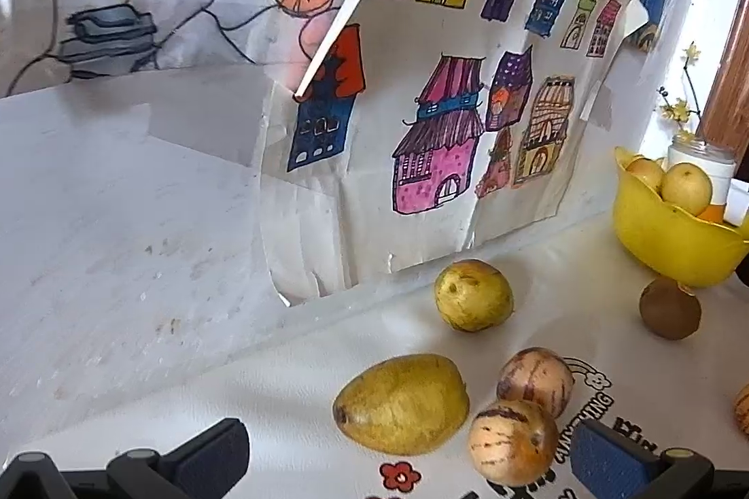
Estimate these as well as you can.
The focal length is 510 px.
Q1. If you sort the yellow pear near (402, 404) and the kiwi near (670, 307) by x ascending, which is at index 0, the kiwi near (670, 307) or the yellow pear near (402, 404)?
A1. the yellow pear

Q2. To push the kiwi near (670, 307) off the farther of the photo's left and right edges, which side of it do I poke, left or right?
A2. right

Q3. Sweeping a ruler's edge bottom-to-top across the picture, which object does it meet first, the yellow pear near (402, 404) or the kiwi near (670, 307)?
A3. the yellow pear

